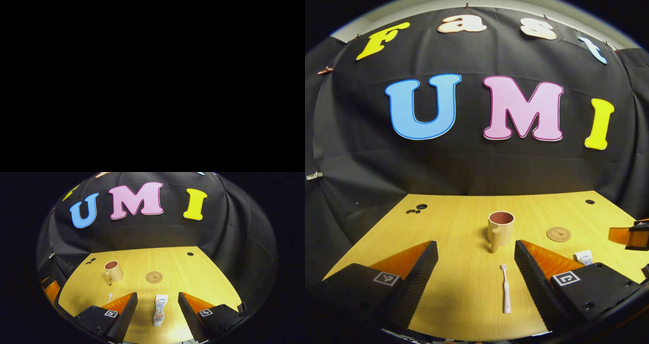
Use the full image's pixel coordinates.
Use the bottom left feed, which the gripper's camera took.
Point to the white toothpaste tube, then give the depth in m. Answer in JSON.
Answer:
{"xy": [159, 310], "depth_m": 0.236}

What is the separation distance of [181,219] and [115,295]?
67.3 cm

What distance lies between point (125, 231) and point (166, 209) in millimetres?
344

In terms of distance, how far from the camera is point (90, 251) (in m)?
0.682

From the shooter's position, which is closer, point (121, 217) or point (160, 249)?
point (121, 217)

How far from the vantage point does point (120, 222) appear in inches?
19.72

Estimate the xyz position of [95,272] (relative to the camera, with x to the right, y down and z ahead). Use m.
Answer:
(-0.401, 0.112, 0.461)

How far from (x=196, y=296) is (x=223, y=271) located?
0.543 m

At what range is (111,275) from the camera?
364 mm

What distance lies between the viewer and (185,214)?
484 mm

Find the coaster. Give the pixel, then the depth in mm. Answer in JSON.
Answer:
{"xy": [154, 277], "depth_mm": 423}

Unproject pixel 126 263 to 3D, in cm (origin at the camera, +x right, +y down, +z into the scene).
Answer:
(-17.6, 4.4, 54.3)

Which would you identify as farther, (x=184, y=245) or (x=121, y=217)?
(x=184, y=245)

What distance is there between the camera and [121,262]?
560mm

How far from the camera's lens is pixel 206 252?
0.685m

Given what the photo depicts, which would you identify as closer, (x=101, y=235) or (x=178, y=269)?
(x=178, y=269)

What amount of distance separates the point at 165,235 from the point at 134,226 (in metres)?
0.249

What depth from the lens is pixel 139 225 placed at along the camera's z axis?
538 millimetres

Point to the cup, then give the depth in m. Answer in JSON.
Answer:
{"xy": [114, 271], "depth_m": 0.356}

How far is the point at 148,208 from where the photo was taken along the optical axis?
445 mm
